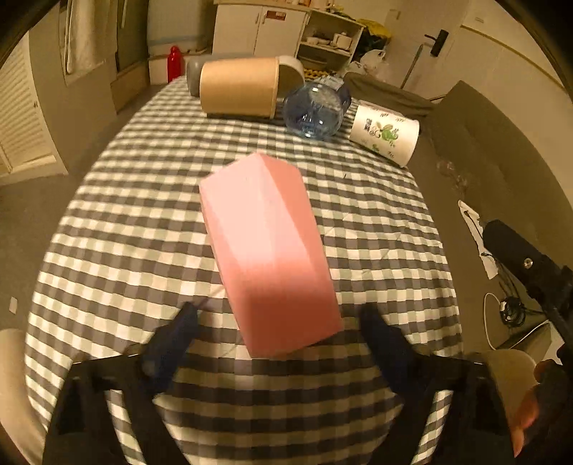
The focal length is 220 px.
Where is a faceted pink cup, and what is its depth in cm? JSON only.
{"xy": [267, 250], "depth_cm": 9.6}
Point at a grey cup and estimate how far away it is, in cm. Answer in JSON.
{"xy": [193, 75], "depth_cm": 22.9}
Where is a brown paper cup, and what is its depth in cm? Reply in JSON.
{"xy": [238, 88], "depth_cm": 19.3}
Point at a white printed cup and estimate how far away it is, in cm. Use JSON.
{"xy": [385, 132], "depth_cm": 21.7}
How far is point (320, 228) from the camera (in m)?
0.176
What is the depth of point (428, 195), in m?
0.596
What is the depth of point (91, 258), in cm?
12.2
